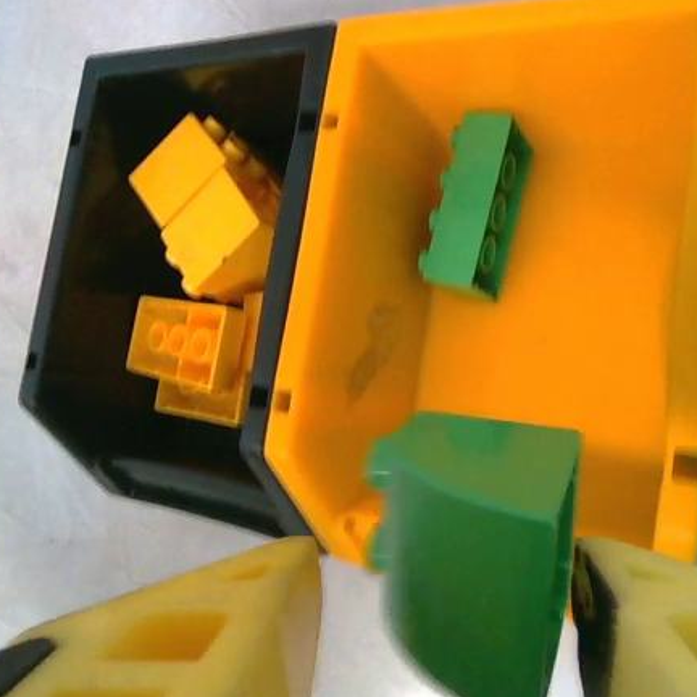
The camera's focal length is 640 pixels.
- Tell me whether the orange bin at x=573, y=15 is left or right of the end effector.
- Right for the orange bin at x=573, y=15.
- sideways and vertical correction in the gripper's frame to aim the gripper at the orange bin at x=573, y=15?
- Go 1.4 inches to the right and 2.9 inches up.
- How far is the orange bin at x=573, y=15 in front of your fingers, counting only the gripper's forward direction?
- 4.9 inches from the fingertips.
